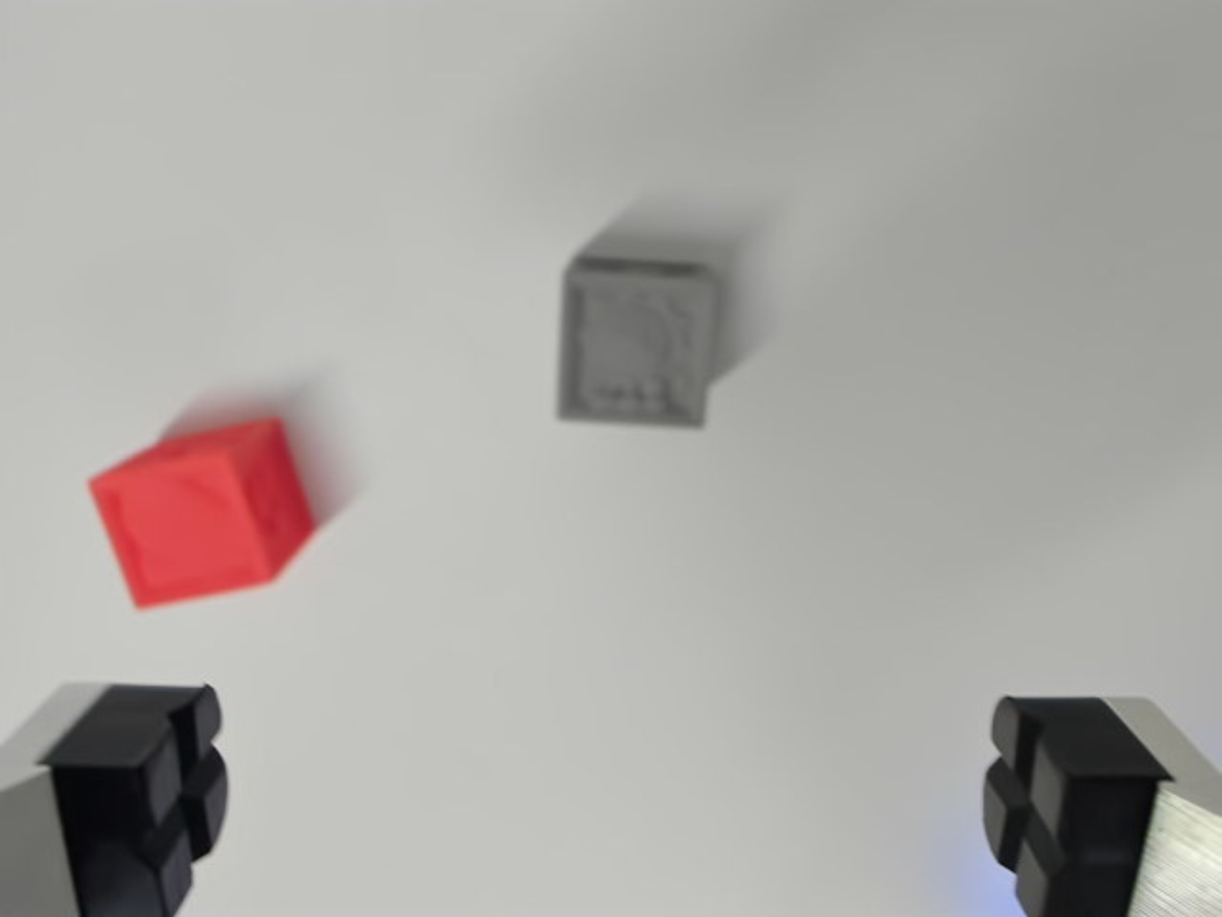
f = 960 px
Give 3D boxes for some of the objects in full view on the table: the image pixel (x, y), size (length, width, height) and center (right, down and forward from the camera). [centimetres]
gray cube: [638, 337], [5.4, 5.3, 5.3], [1.0, -4.7, 36.3] cm
red cube: [226, 509], [5.7, 5.5, 5.2], [-15.7, 1.7, 38.9] cm

